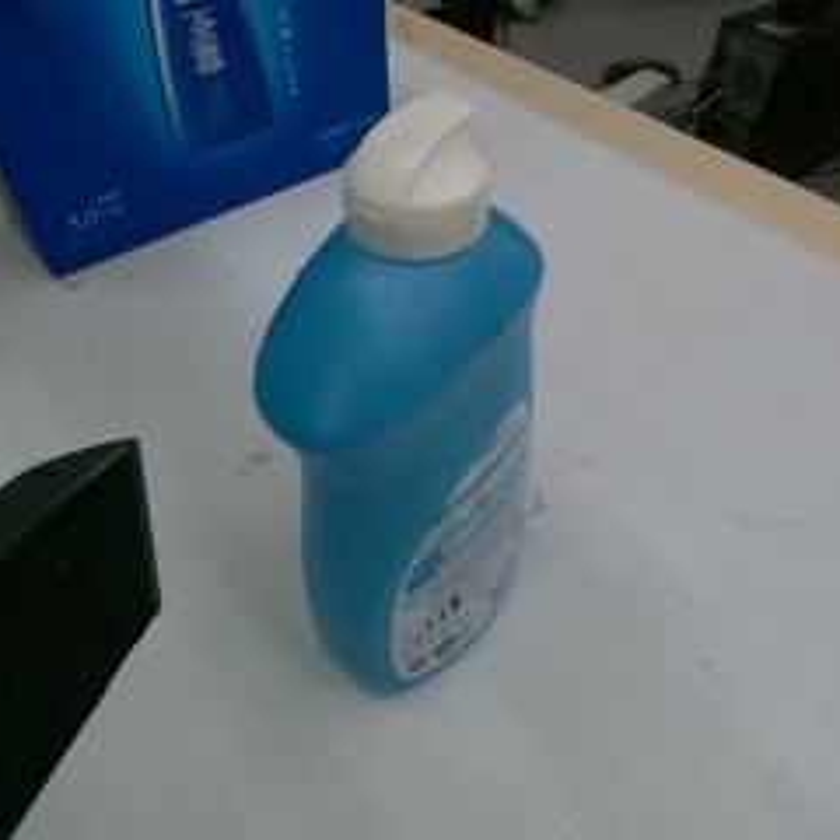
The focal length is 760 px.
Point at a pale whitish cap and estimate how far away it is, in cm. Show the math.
Position in the image: (414, 173)
Endpoints: (416, 99), (416, 257)
Span in pixels = 257 - 99 = 158 px
Actual span ≈ 3.8 cm
Depth = focal length × actual span / span in pixels = 760 × 3.8 / 158 = 18.3 cm
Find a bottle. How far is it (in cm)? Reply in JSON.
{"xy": [397, 355], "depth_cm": 17.2}
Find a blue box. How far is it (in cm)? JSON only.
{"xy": [152, 110], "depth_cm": 42.5}
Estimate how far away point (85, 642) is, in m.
0.079
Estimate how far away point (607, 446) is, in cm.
35.9
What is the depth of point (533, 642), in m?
0.293
